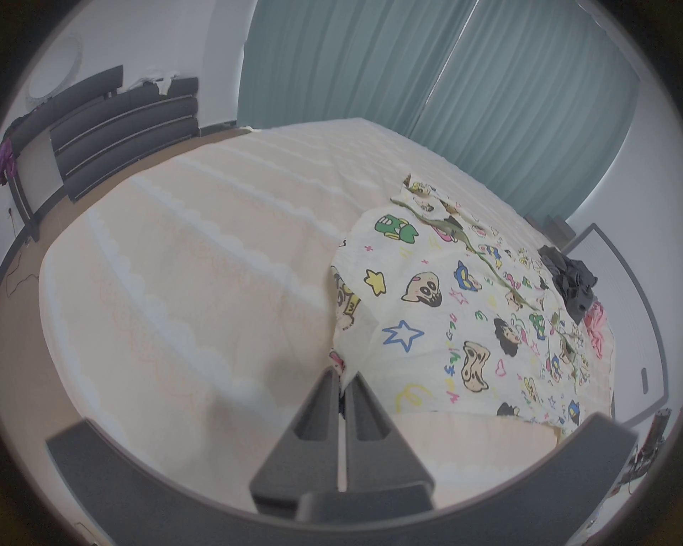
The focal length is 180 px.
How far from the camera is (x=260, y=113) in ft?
4.56

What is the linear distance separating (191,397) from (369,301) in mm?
128

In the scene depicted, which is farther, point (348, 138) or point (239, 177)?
point (348, 138)

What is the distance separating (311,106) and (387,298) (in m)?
1.85

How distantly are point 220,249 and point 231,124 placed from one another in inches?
95.76

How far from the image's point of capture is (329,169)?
0.29 meters

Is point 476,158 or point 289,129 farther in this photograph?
point 476,158

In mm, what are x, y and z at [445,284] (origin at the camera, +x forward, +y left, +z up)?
(169, -104, -11)

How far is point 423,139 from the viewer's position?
113.9 centimetres

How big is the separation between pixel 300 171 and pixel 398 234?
18.1 centimetres

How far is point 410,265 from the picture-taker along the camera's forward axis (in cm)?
16.6

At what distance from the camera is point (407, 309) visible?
136mm

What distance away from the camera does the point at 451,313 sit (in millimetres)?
148

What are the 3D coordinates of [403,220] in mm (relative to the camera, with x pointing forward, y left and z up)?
(209, -74, 63)

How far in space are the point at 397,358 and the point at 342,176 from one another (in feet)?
0.92

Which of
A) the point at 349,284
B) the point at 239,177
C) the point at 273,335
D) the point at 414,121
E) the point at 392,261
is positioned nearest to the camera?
the point at 273,335

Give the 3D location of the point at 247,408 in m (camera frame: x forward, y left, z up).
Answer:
(0.079, 0.052, -0.074)

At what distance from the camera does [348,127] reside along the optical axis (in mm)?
608

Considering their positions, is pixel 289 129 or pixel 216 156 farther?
pixel 289 129

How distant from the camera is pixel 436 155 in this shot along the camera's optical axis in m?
0.92

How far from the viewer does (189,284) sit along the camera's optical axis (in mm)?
108

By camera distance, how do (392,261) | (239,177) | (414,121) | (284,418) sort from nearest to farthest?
(284,418), (392,261), (239,177), (414,121)

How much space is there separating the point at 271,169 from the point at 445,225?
0.876 feet
